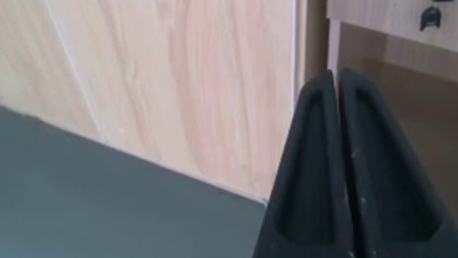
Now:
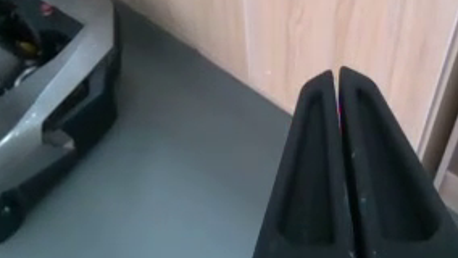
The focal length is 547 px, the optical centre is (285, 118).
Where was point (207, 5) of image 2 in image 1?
[33, 73]
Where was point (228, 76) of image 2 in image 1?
[81, 139]
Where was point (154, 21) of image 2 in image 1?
out of view
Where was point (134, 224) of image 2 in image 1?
out of view
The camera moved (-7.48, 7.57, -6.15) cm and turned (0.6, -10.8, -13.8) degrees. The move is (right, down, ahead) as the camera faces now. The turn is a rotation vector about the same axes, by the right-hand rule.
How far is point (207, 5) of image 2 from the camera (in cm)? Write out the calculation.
Same point in image 1: (33, 73)
Lens distortion: small
With the camera's turn undone = (33, 73) rotated by (-0.6, 10.8, 13.8) degrees = (164, 38)
Parallax in x = 164 − 207 = -43 px
Pixels from centre = 164 − 285 = -121 px
Depth = (focal length × move right − pixels from centre × move ahead) / parallax = (547 × (-7.48) − (-121) × (-6.15)) / (-43) = (-4091.56 − 744.15) / (-43) = -4835.71 / (-43) = 112.5 cm
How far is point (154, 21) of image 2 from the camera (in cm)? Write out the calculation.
Same point in image 1: out of view, so can't triangulate
Depth by eye ≈ 132.3 cm
